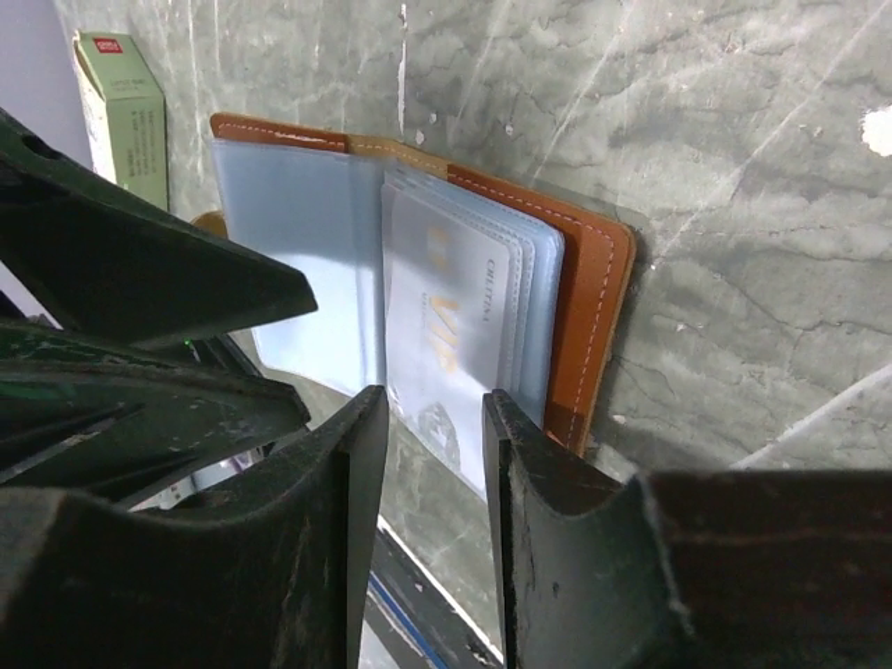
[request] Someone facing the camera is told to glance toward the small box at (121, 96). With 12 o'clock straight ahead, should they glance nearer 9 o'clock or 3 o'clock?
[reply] 3 o'clock
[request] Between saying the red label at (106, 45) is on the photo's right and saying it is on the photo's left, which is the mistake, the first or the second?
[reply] The first
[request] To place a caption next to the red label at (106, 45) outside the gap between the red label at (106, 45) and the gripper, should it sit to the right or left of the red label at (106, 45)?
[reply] Left
